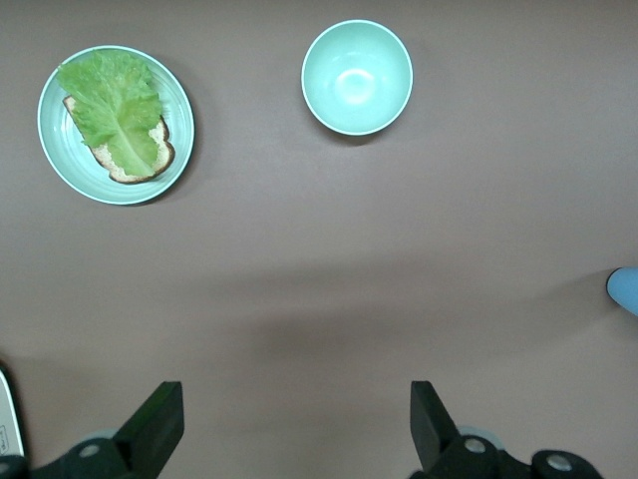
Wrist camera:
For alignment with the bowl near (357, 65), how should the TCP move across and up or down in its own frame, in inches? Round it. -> Right 2 in and up 10 in
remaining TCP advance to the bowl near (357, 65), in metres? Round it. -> 0.36 m
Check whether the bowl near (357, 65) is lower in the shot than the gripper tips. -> No
